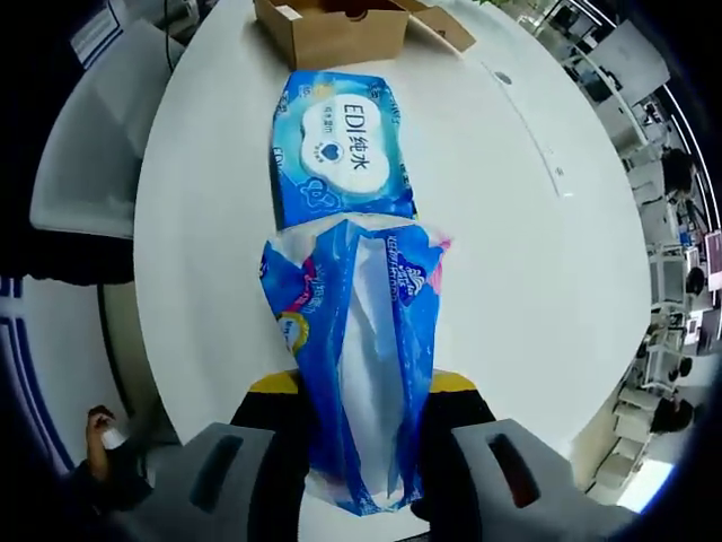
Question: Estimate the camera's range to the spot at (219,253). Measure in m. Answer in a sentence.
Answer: Along the camera's viewing axis, the spot at (219,253) is 0.191 metres out.

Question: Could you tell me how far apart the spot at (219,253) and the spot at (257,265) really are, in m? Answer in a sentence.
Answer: The Euclidean distance from the spot at (219,253) to the spot at (257,265) measures 0.042 metres.

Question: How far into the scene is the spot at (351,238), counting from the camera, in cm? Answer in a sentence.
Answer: The estimated depth of the spot at (351,238) from the camera is 8.5 centimetres.

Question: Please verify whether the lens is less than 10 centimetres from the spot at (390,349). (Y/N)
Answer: Y

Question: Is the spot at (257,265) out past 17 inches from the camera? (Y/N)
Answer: N

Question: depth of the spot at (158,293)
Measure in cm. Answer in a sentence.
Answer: The distance between the lens and the spot at (158,293) is 17.6 centimetres.

